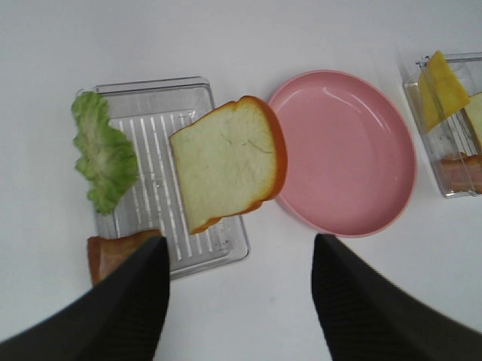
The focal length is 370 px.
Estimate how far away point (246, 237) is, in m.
0.359
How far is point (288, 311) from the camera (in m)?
0.399
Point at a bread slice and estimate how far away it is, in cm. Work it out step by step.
Pixel: (230, 154)
Opposite edges: (207, 114), (248, 211)
Apparent size = sqrt((248 - 207)**2 + (211 - 114)**2) = 105 px
True size ~ 10.4 cm
Depth = focal length * true size / apparent size = 370 * 10.4 / 105 = 36.6 cm
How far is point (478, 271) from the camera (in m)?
0.485
